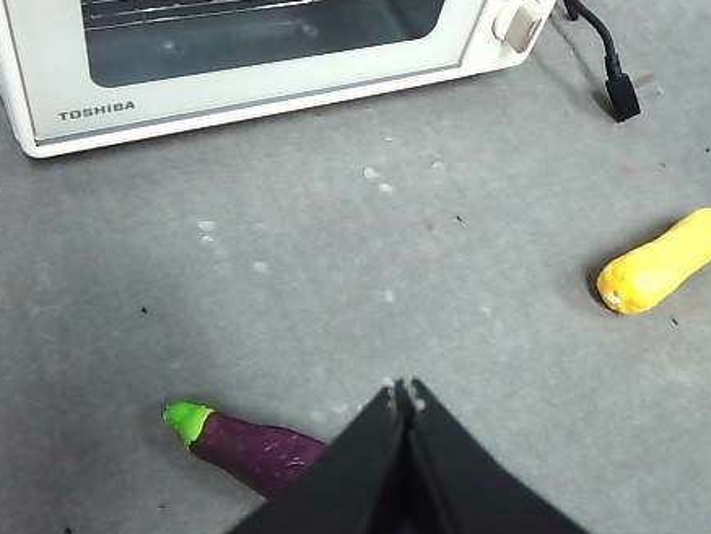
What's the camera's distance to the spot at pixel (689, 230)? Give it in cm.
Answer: about 50.1 cm
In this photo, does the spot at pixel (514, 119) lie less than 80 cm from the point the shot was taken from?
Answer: yes
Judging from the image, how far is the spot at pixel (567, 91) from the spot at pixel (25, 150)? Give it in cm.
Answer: about 40.8 cm
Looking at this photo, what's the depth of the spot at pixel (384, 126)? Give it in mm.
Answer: about 543 mm
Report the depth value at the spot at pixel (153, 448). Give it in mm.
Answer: about 393 mm
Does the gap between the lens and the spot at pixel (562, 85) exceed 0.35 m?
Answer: yes
